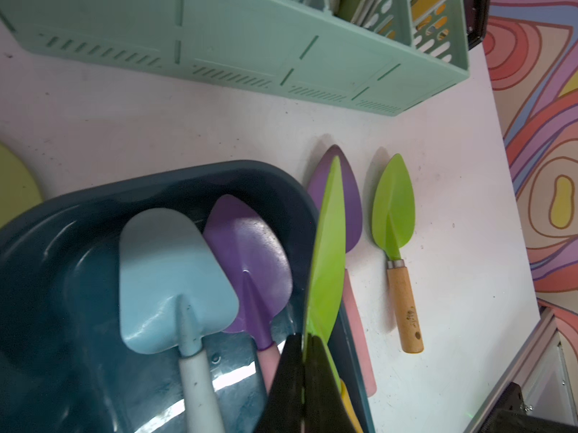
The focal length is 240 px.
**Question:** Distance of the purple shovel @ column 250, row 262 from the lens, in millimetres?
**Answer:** Roughly 198 millimetres.

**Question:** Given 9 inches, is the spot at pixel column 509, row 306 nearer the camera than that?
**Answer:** no

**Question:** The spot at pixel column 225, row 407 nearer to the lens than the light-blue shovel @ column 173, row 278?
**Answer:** no

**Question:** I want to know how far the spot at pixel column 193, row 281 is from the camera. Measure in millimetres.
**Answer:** Estimated at 173 millimetres.

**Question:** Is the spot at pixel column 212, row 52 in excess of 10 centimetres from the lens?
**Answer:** yes

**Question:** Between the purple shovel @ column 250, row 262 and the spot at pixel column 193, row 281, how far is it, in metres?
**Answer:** Somewhere around 0.044 metres.

